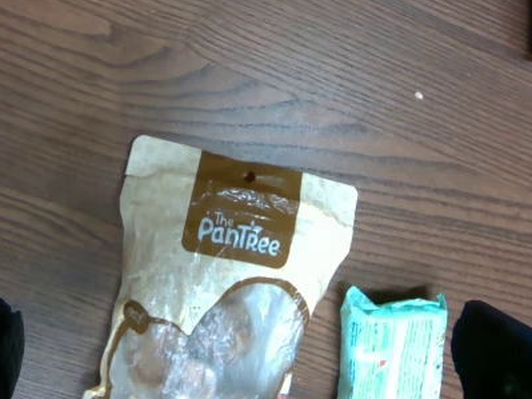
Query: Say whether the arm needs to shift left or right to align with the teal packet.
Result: right
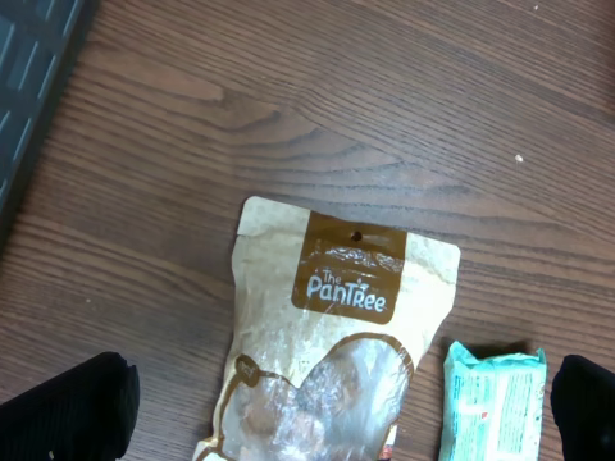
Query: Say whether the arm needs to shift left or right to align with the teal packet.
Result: right
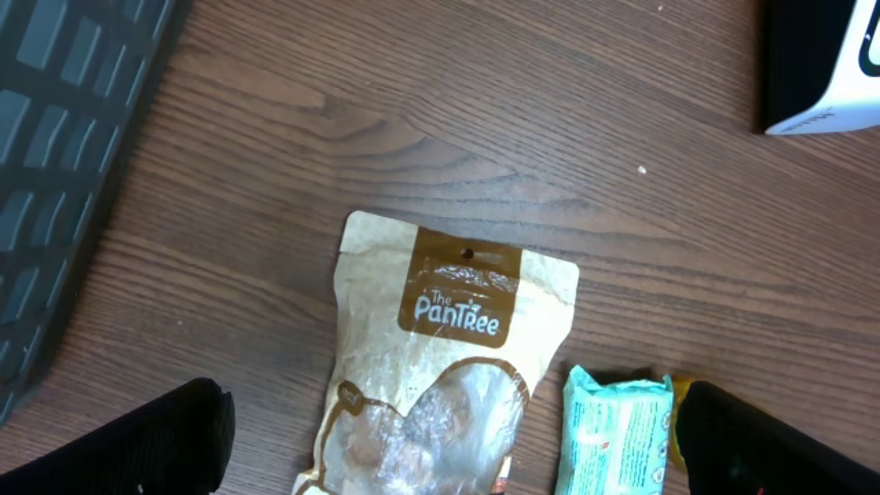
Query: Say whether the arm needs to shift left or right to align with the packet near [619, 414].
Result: right
